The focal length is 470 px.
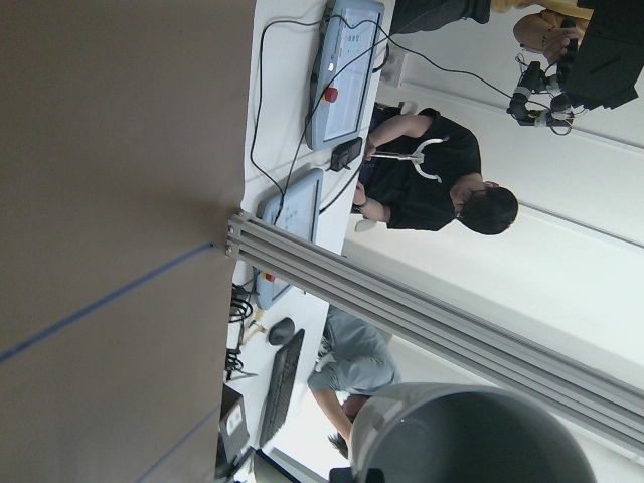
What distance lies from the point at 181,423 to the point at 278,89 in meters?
0.594

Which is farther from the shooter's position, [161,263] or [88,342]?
[161,263]

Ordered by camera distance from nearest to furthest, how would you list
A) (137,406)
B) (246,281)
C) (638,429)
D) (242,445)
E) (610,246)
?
(638,429) < (137,406) < (246,281) < (242,445) < (610,246)

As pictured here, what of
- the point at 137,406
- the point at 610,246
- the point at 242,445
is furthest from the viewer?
the point at 610,246

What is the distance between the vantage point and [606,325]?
237.7cm

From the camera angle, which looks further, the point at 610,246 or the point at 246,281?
the point at 610,246

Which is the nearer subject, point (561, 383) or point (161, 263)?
point (561, 383)

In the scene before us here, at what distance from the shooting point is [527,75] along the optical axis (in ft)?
3.657

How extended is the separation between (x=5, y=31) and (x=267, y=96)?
1.675 feet

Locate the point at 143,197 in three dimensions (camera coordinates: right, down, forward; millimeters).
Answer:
(-191, -50, 499)

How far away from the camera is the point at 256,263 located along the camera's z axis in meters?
0.654

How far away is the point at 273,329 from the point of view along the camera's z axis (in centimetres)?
122.3

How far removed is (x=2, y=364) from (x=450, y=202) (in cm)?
171.6

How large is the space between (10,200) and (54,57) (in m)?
0.118

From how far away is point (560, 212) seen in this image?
2270mm

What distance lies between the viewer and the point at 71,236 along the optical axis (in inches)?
17.30

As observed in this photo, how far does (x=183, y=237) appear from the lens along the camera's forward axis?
585 mm

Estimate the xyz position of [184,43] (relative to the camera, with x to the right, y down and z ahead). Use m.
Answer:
(-0.138, -0.201, 0.467)

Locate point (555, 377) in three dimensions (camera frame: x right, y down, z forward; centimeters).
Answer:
(25.2, 14.4, 50.3)

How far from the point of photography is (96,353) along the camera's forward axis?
0.530m

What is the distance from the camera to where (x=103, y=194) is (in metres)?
0.452

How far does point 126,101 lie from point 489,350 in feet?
1.487

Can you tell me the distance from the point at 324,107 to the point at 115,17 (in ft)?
1.896
